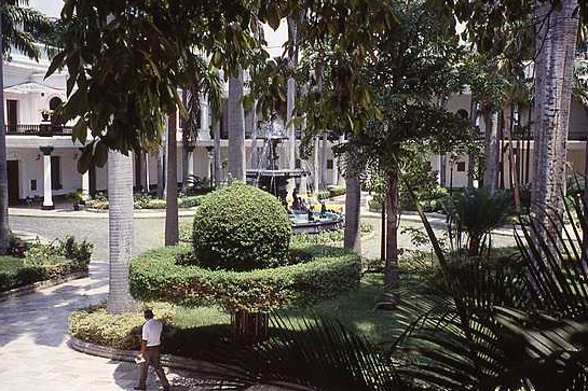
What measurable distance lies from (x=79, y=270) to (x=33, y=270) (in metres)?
1.70

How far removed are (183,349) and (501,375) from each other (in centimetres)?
858

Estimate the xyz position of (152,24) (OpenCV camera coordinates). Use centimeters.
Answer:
(-77, -93, 368)

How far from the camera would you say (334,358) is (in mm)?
2084

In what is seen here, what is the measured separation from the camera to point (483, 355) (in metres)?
1.97

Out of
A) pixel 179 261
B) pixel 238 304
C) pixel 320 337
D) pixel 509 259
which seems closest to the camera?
pixel 320 337

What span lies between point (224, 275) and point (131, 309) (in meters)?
3.66

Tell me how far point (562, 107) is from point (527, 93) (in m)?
13.1

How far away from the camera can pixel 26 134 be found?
1241 inches

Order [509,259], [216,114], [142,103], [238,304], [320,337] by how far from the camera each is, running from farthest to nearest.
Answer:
1. [216,114]
2. [238,304]
3. [142,103]
4. [509,259]
5. [320,337]

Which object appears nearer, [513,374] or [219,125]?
[513,374]

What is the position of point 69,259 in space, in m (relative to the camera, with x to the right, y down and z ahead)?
(-5.69, 1.61, 17.16)

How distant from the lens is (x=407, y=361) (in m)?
2.20

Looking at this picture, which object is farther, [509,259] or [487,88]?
[487,88]

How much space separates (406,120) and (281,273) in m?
4.40

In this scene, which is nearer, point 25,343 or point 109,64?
point 109,64

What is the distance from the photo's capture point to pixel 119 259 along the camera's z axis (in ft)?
37.2

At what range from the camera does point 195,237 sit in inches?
371

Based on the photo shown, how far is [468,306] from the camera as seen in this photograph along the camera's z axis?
209 centimetres

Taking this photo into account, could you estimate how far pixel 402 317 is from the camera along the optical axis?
2.41 m

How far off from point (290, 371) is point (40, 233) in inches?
933

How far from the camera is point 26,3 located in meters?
22.9

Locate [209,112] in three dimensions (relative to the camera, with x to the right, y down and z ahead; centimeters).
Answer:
(-507, -500, 4080)
